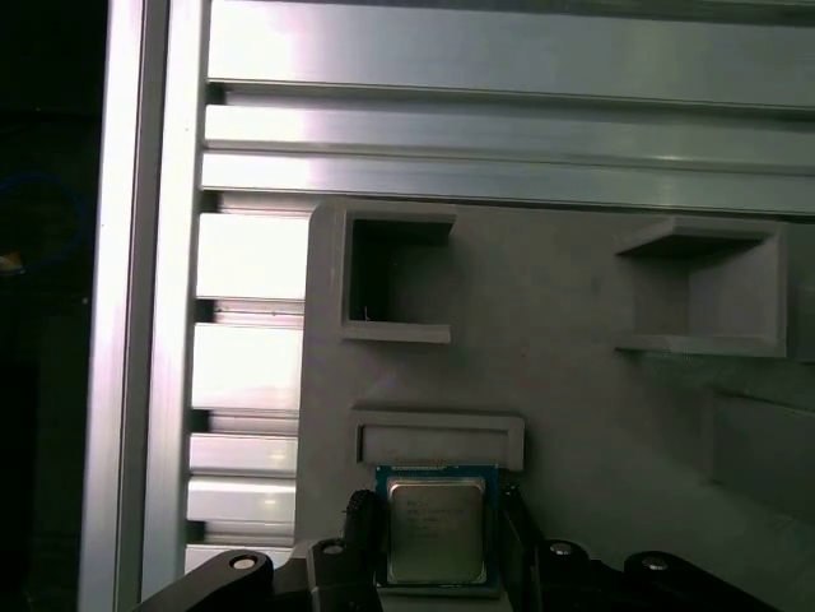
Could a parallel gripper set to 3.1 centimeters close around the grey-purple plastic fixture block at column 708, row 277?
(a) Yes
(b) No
b
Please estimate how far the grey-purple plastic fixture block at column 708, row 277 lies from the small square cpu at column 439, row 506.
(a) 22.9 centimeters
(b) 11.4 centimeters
b
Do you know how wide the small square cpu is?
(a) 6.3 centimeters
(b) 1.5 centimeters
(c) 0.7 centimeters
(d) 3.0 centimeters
d
